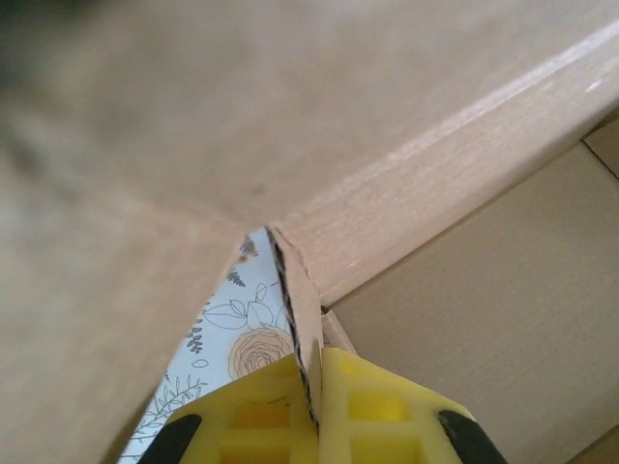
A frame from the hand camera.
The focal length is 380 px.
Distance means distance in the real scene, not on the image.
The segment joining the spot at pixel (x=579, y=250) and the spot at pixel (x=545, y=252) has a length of 1.8 cm.
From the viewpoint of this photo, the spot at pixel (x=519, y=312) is 21.8 cm away.
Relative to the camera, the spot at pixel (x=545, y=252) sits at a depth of 22.5 cm.
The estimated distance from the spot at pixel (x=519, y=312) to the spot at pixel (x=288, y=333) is 13.5 cm.
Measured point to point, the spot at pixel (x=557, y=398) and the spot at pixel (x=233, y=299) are 18.5 cm apart.
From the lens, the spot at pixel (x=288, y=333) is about 21.8 cm away.
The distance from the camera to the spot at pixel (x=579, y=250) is 22.1 cm.
